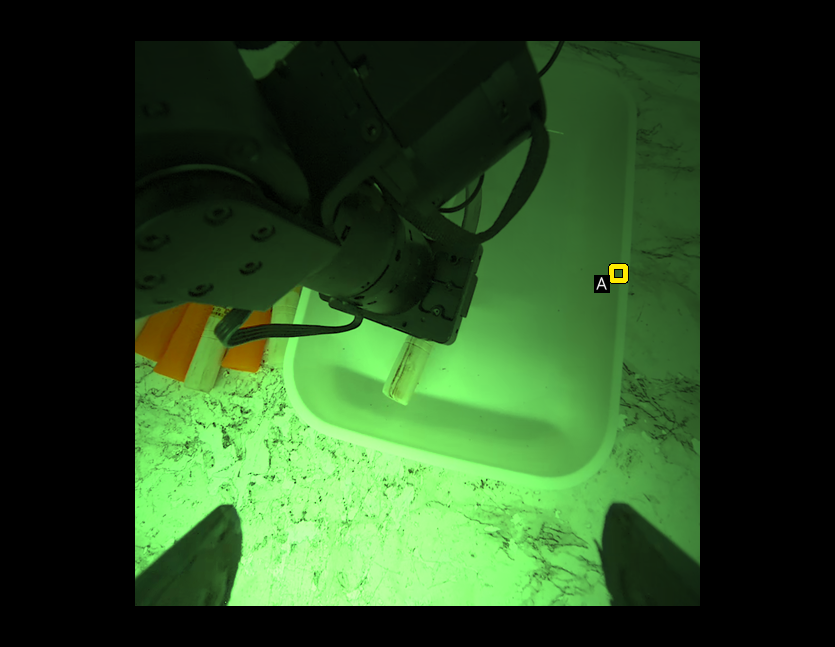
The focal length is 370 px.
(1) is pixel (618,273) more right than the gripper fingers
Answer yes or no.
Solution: yes
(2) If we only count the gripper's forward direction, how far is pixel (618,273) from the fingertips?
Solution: 0.212 m
